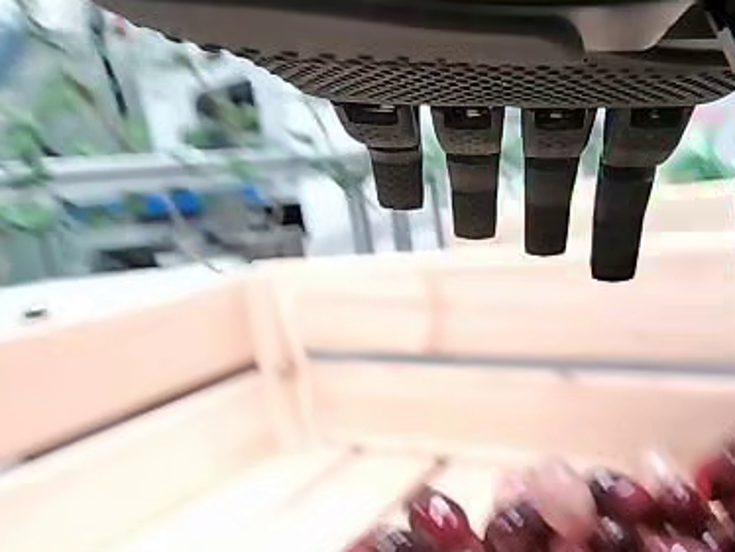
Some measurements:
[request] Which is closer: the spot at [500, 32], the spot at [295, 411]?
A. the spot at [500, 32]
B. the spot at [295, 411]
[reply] A
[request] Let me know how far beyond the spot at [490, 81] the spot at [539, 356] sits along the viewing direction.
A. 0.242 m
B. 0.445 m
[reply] A
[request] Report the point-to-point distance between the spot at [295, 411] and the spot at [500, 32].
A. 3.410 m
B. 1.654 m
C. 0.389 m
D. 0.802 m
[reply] C
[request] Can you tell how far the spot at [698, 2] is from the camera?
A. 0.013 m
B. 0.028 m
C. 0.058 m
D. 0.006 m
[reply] C
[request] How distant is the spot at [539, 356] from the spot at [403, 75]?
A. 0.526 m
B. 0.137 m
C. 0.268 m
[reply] C
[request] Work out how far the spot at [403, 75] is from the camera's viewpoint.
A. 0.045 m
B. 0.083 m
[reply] B
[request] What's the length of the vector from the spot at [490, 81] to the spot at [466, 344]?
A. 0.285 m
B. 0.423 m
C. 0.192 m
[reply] A
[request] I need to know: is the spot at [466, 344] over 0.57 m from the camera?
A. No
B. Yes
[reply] A
